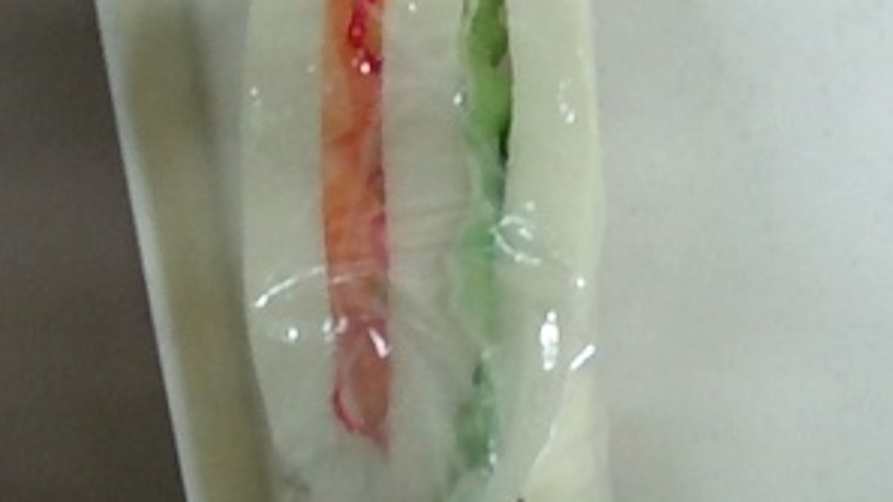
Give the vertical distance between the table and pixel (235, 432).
It's 0.0 centimetres up.

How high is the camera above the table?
The camera is at 20.3 centimetres.

